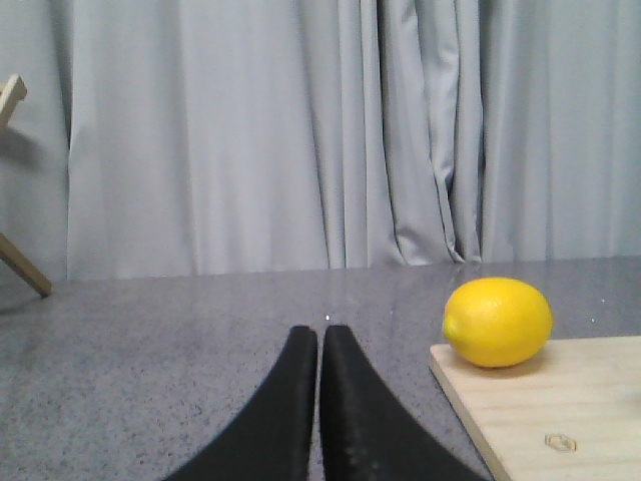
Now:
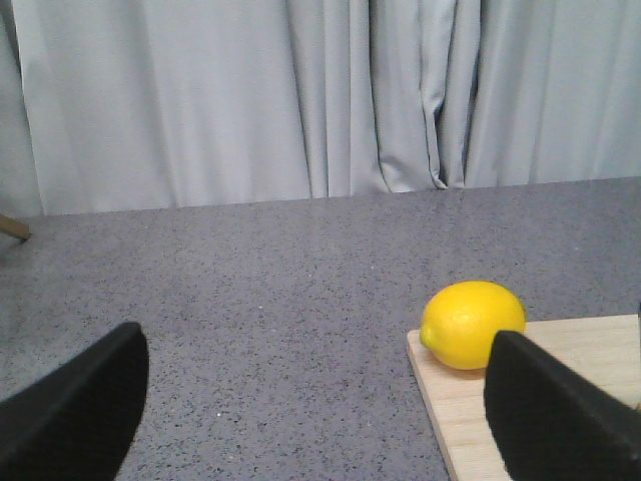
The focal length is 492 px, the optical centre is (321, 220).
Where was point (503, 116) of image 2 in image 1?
[512, 191]
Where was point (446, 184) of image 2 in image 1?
[462, 258]
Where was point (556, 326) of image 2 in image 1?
[588, 343]
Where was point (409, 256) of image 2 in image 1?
[429, 304]
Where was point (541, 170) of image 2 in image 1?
[557, 246]
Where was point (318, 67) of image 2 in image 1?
[337, 142]
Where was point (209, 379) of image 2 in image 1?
[220, 389]
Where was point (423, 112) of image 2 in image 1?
[435, 182]
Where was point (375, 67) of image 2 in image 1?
[388, 143]
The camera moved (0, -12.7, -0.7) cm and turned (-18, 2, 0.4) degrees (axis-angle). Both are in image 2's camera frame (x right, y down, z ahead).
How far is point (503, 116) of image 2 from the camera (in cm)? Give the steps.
Same point in image 1: (512, 191)
Lens distortion: small
Without the rotation = (512, 191) rotated by (18, -2, -0.4) degrees = (504, 28)
Disparity in y = 28 - 116 = -88 px
Pixels from centre = 28 - 220 = -192 px
Depth = (focal length * move down - pixels from centre * move ahead) / disparity = (492 * (-12.7) - (-192) * (-0.7)) / (-88) = (-6248.4 - 134.4) / (-88) = -6382.8 / (-88) = 72.5 cm
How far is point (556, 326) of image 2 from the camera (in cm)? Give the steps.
Same point in image 1: (588, 343)
Lens distortion: small
Without the rotation = (588, 343) rotated by (18, -2, -0.4) degrees = (560, 183)
Disparity in y = 183 - 326 = -143 px
Pixels from centre = 183 - 220 = -37 px
Depth = (focal length * move down - pixels from centre * move ahead) / disparity = (492 * (-12.7) - (-37) * (-0.7)) / (-143) = (-6248.4 - 25.9) / (-143) = -6274.3 / (-143) = 43.9 cm
